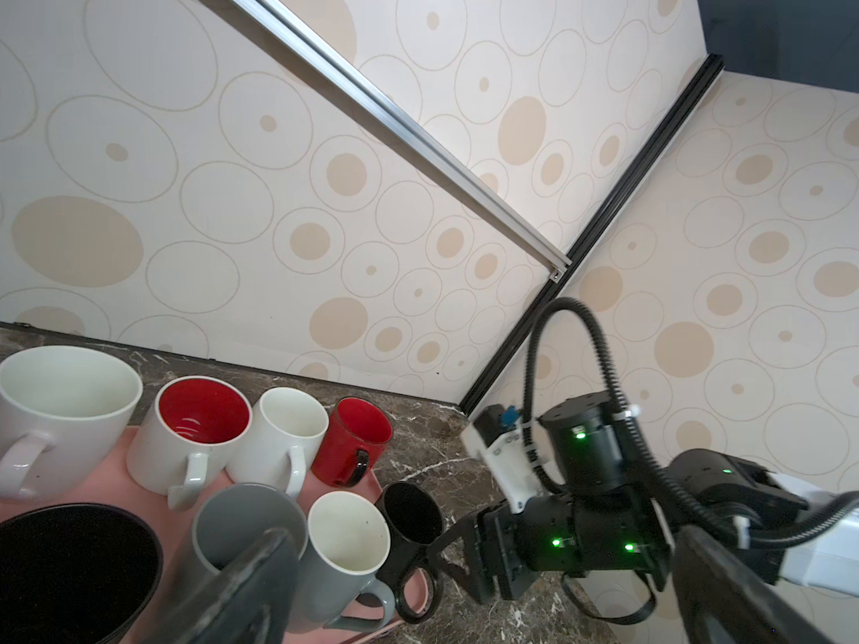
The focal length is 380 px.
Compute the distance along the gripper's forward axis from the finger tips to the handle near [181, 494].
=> about 18.6 centimeters
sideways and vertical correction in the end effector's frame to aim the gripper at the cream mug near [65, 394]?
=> left 35.1 centimeters, down 9.6 centimeters
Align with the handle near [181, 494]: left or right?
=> left
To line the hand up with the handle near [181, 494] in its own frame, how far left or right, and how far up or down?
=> left 26.8 centimeters, down 18.3 centimeters
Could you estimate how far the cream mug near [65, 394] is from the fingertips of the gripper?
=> about 41.9 centimeters
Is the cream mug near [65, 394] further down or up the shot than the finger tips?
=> up
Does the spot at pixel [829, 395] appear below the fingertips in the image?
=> no
